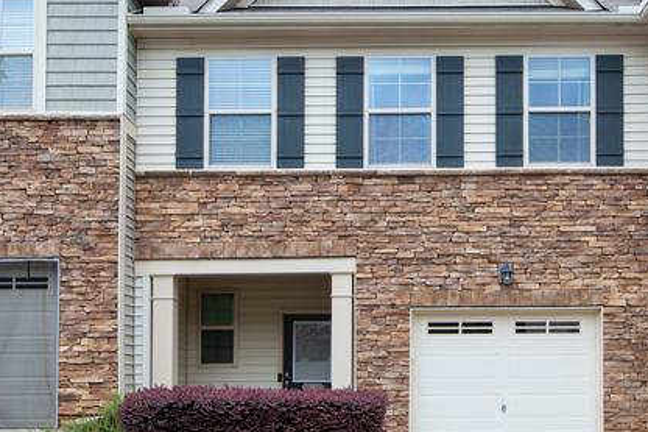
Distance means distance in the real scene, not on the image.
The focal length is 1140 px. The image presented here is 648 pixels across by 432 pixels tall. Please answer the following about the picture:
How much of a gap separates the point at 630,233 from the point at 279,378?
5.39 m

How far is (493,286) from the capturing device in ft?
45.8

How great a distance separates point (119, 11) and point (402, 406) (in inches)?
230

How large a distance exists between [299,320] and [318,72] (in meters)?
3.85

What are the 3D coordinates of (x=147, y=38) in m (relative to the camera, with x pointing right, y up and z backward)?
(-2.20, 2.22, -14.26)

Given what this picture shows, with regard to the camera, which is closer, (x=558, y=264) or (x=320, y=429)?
(x=320, y=429)

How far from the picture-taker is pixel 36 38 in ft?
44.7

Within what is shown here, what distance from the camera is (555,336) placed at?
46.2 ft

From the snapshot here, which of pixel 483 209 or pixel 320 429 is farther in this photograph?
pixel 483 209

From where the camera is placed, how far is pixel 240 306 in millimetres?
16293

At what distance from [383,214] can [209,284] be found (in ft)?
11.1

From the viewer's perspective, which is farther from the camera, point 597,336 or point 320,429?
point 597,336

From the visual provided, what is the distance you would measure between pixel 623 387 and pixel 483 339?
1796 millimetres

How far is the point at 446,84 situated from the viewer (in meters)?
14.2

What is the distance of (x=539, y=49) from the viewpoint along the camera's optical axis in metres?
14.1

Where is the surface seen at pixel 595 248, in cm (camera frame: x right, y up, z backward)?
(336, -41, -1395)

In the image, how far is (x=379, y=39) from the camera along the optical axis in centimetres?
1421

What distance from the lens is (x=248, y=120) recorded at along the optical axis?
1436 centimetres

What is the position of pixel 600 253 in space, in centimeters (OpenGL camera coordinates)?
(342, -46, -1394)

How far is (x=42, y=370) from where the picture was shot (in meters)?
13.7

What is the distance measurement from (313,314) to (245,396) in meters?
5.14
